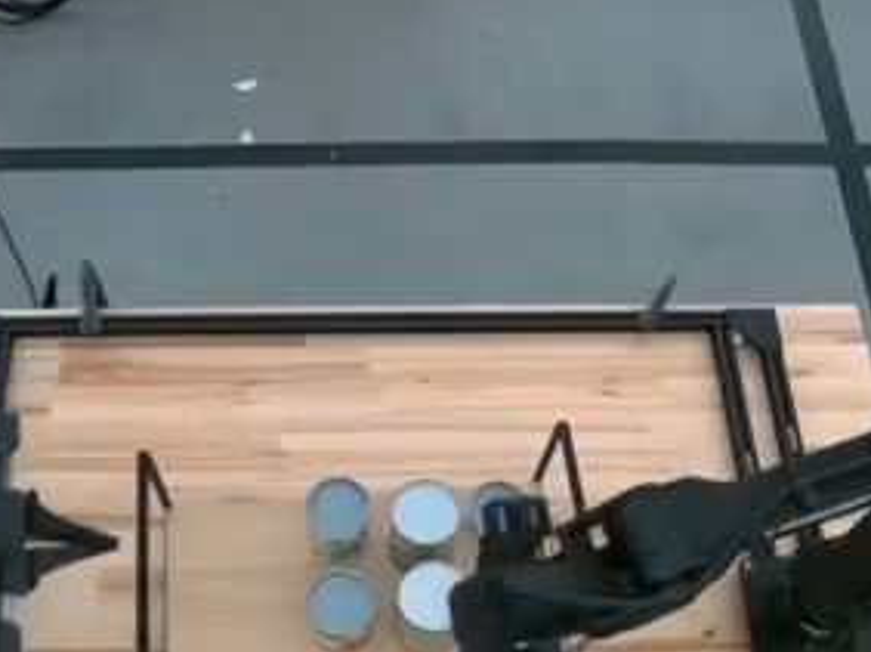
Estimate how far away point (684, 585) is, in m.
0.619
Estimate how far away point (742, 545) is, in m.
0.619
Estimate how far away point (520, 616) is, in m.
0.643
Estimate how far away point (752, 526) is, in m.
0.625
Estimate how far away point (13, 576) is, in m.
0.679
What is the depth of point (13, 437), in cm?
69.0
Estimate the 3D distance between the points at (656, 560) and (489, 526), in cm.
19.2
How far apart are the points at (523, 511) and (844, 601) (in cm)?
32.7
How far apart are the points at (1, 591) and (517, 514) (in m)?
0.396
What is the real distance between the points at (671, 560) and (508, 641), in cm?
11.6
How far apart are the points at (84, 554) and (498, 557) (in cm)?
32.2
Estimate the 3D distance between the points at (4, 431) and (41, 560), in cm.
9.4
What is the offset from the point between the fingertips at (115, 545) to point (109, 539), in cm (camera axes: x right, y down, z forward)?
-0.3, -0.5, -0.8
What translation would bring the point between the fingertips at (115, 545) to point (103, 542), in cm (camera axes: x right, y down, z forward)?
-0.7, -0.3, -0.9
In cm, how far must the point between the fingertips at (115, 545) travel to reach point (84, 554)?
2.9
